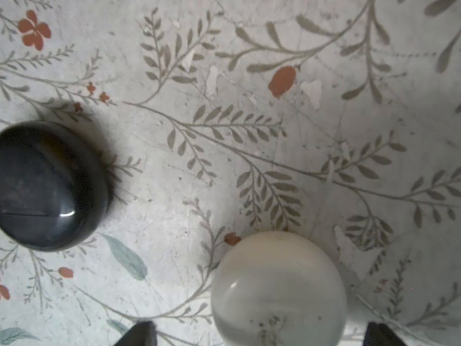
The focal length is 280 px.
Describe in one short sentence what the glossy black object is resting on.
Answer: The glossy black object is on a surface with a leaf and flower print.
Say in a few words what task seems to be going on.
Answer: Reaching for a round white object
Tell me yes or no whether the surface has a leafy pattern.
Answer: Yes, it does.
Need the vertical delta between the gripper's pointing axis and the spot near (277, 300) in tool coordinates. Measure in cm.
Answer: 1.0 up
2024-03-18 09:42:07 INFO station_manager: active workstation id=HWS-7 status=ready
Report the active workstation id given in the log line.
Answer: The active workstation id is HWS-7.
